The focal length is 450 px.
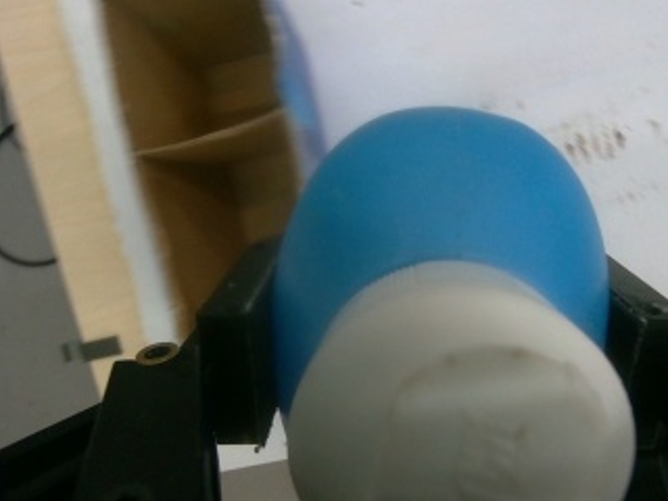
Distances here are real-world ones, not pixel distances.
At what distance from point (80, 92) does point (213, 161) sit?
199mm

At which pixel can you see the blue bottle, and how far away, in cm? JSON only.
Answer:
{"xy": [431, 251], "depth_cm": 7.4}

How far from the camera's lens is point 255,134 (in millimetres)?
291

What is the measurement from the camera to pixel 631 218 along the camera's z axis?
0.395 metres

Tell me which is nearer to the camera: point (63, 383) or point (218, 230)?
point (218, 230)

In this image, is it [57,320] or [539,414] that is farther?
[57,320]

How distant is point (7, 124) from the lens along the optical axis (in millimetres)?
1181

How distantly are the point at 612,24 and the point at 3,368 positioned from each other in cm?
149.7

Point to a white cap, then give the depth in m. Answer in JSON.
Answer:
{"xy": [458, 401], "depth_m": 0.052}

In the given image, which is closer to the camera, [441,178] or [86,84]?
[441,178]

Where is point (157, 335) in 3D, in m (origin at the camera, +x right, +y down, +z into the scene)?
(-0.179, 0.087, 0.481)

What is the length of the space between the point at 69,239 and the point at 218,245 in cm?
21.8

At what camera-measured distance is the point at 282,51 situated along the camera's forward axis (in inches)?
10.93

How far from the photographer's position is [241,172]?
0.433 meters

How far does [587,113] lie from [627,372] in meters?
0.391

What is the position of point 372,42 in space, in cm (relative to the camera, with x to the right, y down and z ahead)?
(3.6, -18.9, 41.1)

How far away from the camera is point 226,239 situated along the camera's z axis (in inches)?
15.43

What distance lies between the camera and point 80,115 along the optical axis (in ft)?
1.543

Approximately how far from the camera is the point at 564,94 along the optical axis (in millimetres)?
392
